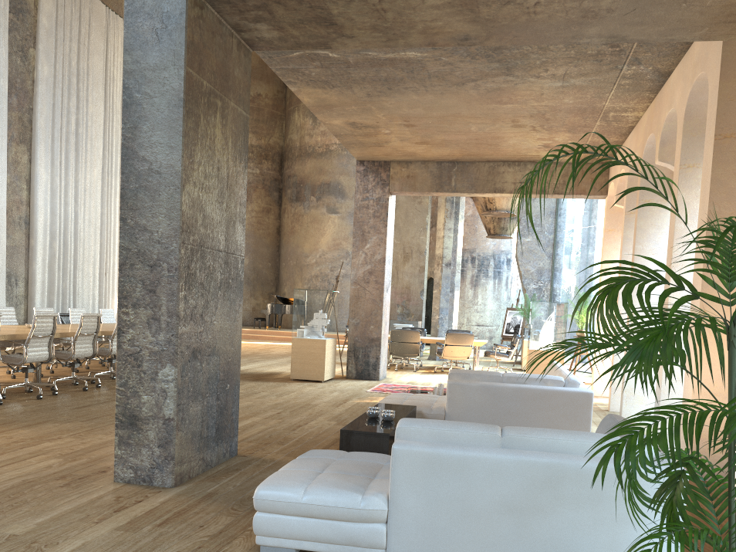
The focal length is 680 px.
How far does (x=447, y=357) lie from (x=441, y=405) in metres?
7.54

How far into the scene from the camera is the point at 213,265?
5003 millimetres

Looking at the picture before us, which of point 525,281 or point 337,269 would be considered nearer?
point 525,281

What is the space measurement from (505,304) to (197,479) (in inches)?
839

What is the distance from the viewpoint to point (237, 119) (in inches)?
213

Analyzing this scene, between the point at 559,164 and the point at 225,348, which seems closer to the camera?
the point at 225,348

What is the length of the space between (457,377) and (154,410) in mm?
3077

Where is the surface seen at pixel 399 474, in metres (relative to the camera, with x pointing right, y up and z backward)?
(0.15, -0.95, -3.18)

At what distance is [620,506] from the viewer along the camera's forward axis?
9.76ft

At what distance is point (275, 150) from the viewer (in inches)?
1114

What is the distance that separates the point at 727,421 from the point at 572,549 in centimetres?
139

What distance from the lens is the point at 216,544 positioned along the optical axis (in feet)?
11.1

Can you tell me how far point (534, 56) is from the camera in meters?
7.07

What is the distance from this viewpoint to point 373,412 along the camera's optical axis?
5450 mm

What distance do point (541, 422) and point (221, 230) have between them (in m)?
3.38

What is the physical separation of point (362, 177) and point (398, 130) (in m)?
2.23

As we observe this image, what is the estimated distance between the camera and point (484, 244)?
2504 cm

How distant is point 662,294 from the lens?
220 cm

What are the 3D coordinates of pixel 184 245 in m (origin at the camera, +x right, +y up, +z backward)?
(-1.21, 0.20, -4.55)

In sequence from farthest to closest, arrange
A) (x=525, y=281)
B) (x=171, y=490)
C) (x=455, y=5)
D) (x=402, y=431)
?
(x=525, y=281)
(x=455, y=5)
(x=171, y=490)
(x=402, y=431)

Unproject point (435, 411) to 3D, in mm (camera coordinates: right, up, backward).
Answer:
(649, -1293, -6409)

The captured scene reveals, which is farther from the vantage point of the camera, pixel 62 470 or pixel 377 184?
pixel 377 184

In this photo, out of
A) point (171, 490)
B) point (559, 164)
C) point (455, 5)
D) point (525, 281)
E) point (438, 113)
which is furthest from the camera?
point (525, 281)
